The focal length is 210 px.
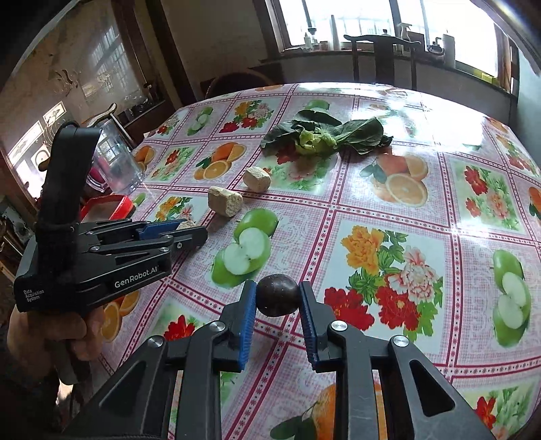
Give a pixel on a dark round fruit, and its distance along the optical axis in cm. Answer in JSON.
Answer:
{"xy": [278, 294], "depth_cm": 11.1}

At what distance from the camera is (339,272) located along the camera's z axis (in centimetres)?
15.1

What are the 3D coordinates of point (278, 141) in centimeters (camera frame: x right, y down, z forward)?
(0.3, -12.5, 26.8)

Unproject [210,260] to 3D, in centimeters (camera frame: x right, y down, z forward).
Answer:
(-6.0, 2.5, 18.5)

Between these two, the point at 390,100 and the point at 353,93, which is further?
the point at 353,93

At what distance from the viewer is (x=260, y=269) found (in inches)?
6.60

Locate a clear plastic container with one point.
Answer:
(116,158)

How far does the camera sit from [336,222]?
0.594ft

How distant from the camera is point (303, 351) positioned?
0.395 feet

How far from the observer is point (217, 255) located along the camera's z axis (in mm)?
187

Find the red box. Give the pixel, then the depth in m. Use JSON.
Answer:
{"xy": [108, 206], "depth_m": 0.304}

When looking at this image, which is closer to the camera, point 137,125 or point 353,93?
point 353,93

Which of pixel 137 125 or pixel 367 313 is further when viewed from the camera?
pixel 137 125

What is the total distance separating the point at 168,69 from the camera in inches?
45.46

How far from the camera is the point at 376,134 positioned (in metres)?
0.217

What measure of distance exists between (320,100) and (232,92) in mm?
1534

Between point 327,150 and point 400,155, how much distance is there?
91 mm

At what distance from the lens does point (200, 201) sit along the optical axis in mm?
245

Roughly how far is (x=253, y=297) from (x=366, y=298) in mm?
83

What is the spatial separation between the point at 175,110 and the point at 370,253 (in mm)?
1800
